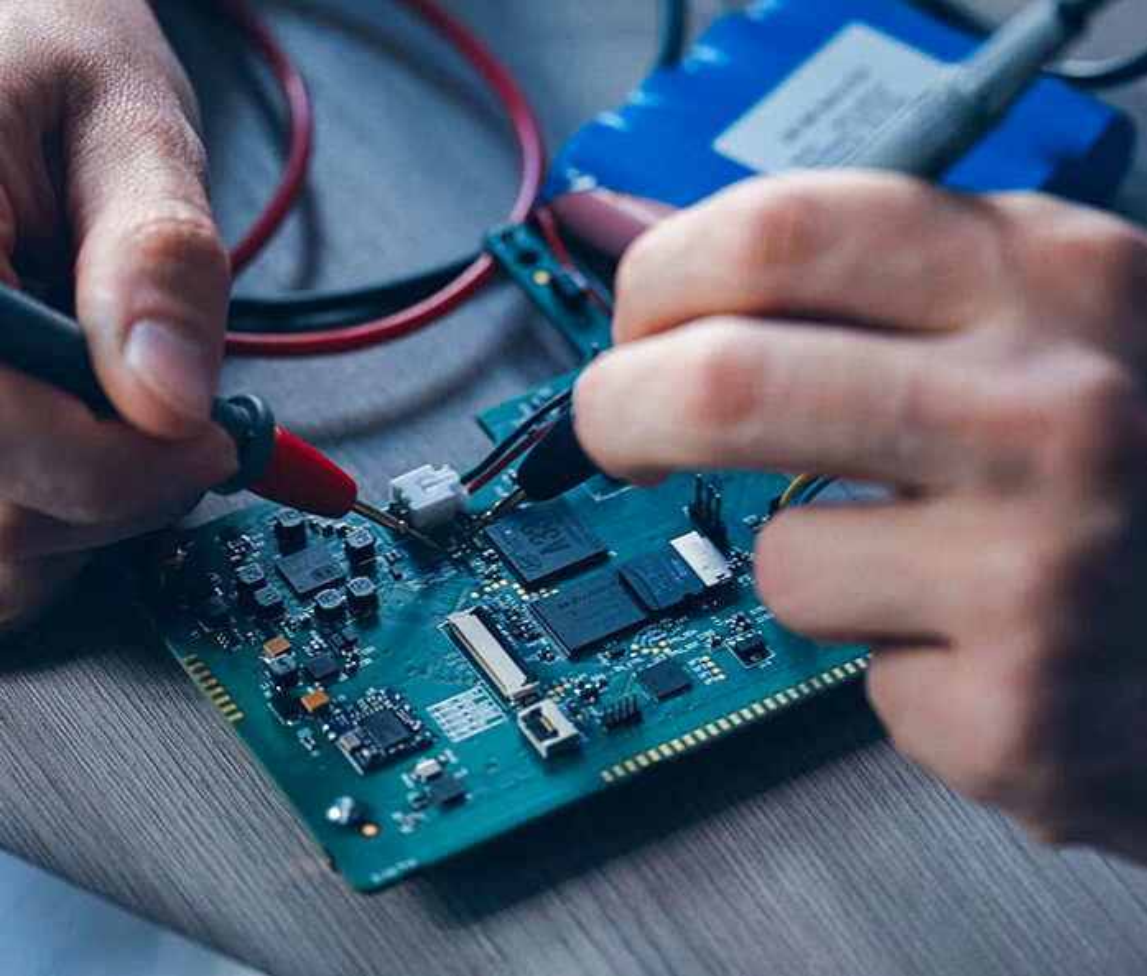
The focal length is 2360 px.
- front-most of the black wire at x=339, y=303, the gold edge connector at x=734, y=720: gold edge connector
- more remote of pixel x=581, y=275 and the metal probe needle at x=392, y=522: pixel x=581, y=275
- pixel x=979, y=590 depth estimate (centimeters): 30.3
- pixel x=195, y=728 observed depth (centimeters): 36.2
- the gold edge connector at x=734, y=720–the metal probe needle at x=392, y=522 distance (centimeters): 6.5
- depth to pixel x=749, y=389 (centimeters): 30.0
- Euclidean distance pixel x=749, y=389 to the black wire at x=339, y=303 (centimeters): 15.0
